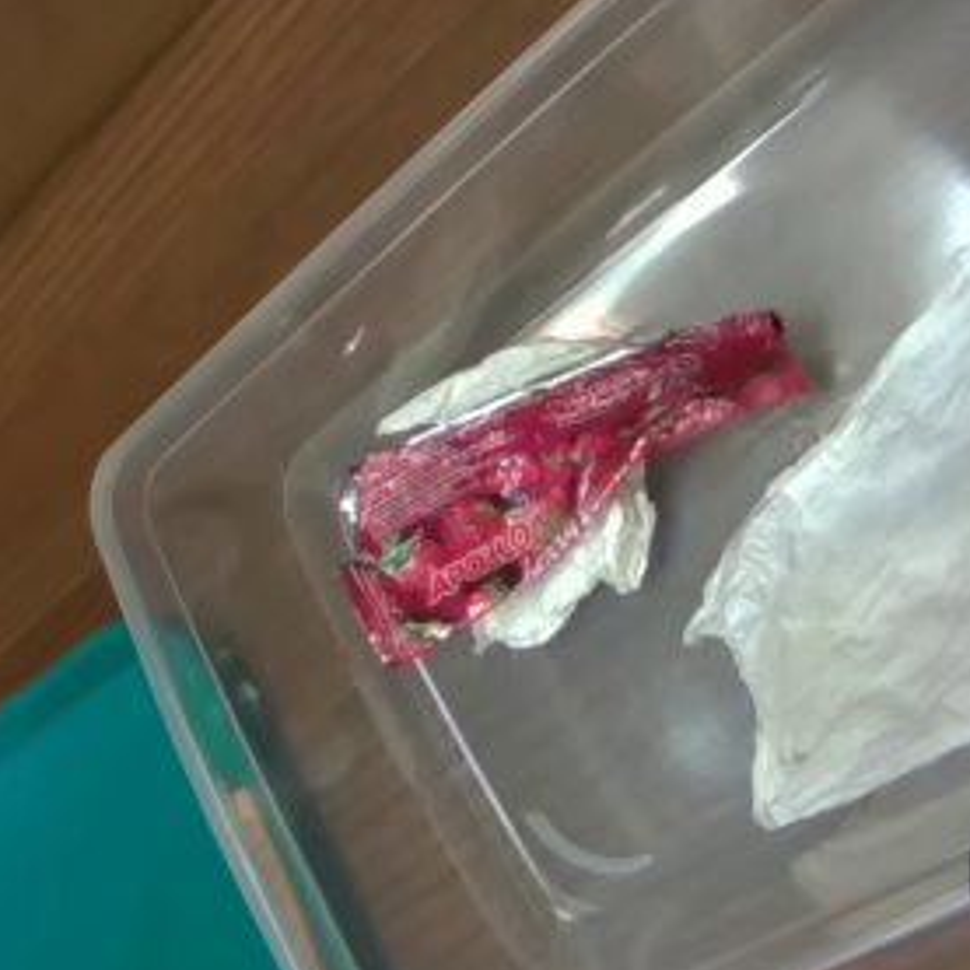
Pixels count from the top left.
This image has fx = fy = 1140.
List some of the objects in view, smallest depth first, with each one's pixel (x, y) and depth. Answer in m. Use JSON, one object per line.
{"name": "crumpled white tissue", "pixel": [614, 551], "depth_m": 0.314}
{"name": "red candy wrapper", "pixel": [446, 523], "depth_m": 0.315}

